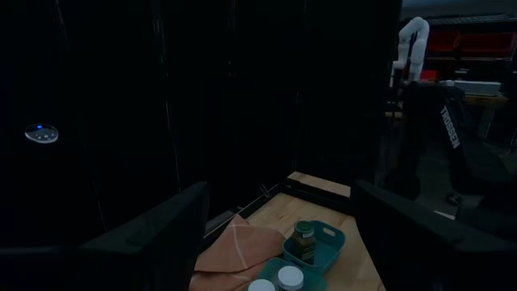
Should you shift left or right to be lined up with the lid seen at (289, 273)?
Right for the lid seen at (289, 273).
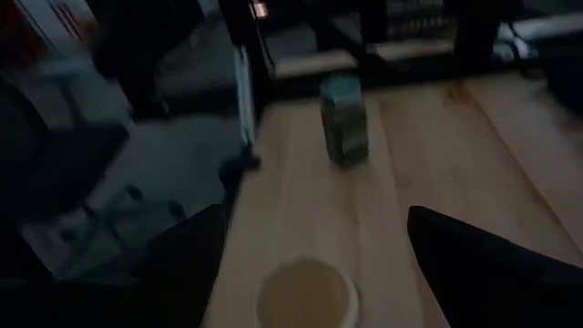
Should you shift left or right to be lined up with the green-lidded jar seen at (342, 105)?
Right for the green-lidded jar seen at (342, 105).
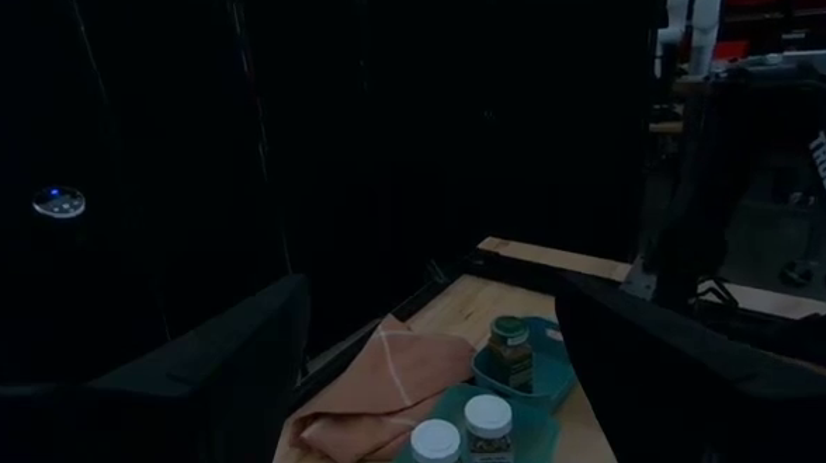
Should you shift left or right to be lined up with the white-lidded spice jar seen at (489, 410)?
Right for the white-lidded spice jar seen at (489, 410).
